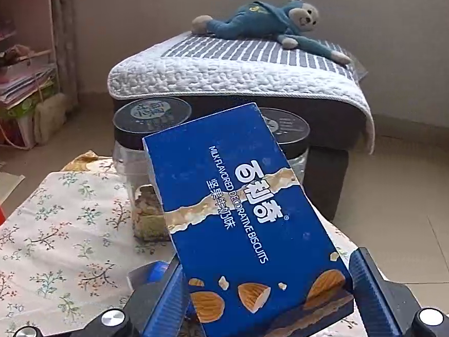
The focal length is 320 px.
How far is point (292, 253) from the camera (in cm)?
10.9
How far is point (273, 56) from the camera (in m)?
0.69
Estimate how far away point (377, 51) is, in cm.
110.5
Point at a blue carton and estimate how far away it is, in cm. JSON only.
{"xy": [266, 274], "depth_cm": 10.5}
